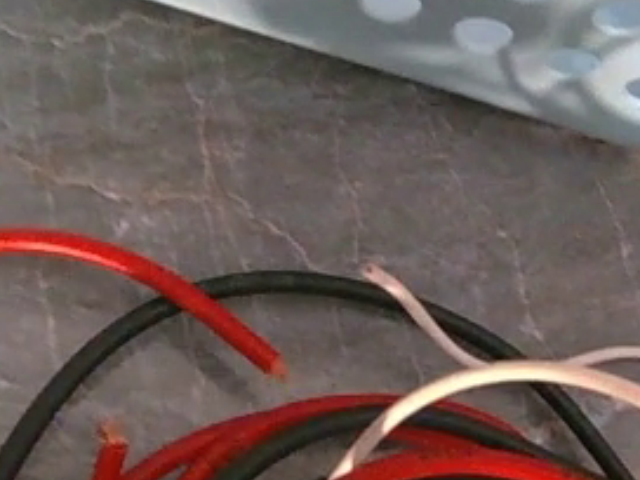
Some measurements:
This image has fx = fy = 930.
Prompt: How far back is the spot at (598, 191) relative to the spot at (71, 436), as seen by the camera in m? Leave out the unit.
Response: 0.034

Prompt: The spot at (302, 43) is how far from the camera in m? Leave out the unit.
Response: 0.147

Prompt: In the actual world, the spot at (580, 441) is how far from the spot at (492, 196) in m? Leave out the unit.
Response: 0.042

